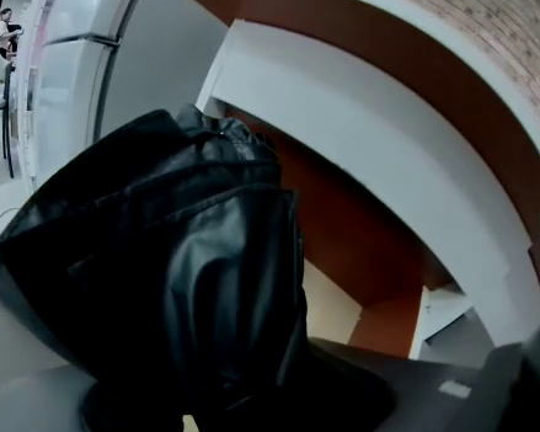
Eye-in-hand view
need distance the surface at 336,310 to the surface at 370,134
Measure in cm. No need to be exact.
about 21 cm

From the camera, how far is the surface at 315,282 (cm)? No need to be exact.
about 24 cm

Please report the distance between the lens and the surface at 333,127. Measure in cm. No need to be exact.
about 13 cm

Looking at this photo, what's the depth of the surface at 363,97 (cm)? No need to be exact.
about 12 cm

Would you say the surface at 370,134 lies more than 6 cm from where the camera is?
yes

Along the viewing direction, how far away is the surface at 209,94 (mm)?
about 162 mm

